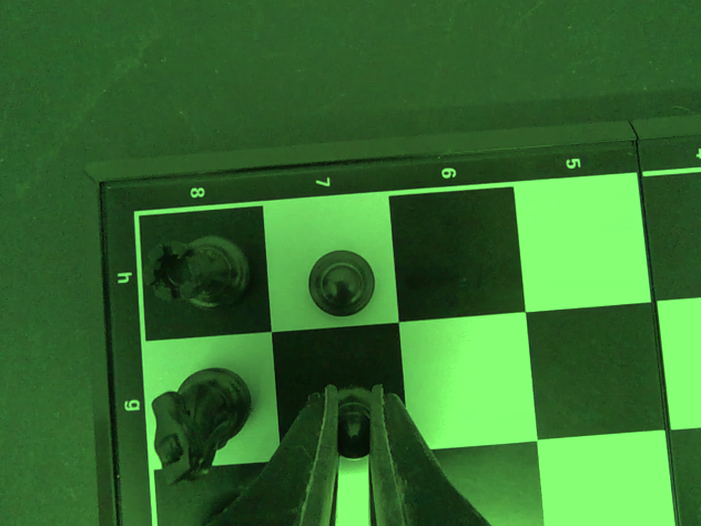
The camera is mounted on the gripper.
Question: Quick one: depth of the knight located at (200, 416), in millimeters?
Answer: Estimated at 89 mm.

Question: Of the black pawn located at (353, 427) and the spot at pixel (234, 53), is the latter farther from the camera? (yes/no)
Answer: yes

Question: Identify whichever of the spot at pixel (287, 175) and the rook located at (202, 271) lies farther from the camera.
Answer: The more distant is the spot at pixel (287, 175).

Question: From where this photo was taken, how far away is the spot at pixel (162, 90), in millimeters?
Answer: 127 mm from the camera.

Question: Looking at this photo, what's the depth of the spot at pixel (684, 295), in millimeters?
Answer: About 106 mm from the camera.

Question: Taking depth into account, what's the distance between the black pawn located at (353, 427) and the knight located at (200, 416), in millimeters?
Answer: It comes to 32 mm.

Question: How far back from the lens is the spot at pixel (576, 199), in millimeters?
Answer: The depth is 108 mm.

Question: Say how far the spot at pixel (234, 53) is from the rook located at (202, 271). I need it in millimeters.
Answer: Approximately 75 mm.

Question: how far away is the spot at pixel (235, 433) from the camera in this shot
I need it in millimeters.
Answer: Roughly 102 mm from the viewpoint.

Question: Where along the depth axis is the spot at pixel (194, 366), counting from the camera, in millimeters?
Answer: I'd estimate 107 mm.

